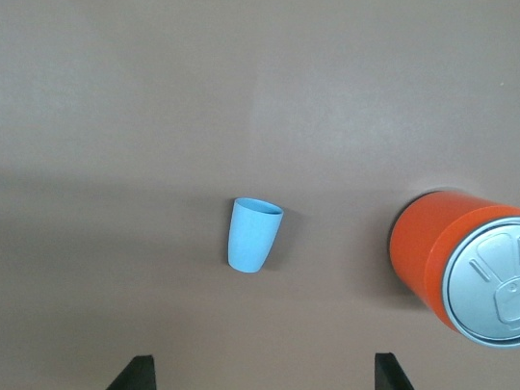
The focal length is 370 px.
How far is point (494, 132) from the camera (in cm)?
60.4
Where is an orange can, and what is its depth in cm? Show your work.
Pixel: (494, 270)
Opposite edges: (448, 326), (516, 207)
Size in the image = √((516 − 448)² + (326 − 207)²) = 137 px
Real size ≈ 16.8 cm
Distance = focal length × real size / size in the image = 370 × 16.8 / 137 = 45.4 cm
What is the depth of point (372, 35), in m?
0.574
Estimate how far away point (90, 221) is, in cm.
62.8
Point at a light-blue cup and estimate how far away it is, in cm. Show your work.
Pixel: (256, 218)
Opposite edges: (242, 271), (260, 200)
Size in the image = √((260 − 242)² + (271 − 200)²) = 73 px
Real size ≈ 12.0 cm
Distance = focal length × real size / size in the image = 370 × 12.0 / 73 = 60.8 cm
